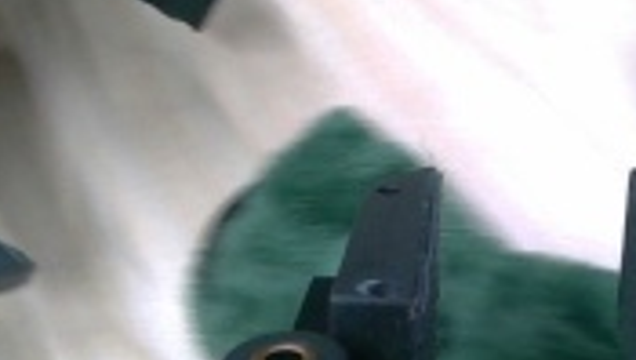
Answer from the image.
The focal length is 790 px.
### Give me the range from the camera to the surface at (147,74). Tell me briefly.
247 millimetres, roughly.

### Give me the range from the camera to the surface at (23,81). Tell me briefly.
260 millimetres, roughly.

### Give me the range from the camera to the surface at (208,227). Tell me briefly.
209 millimetres, roughly.

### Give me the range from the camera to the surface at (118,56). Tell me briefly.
255 millimetres, roughly.

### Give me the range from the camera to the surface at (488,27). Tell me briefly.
221 millimetres, roughly.

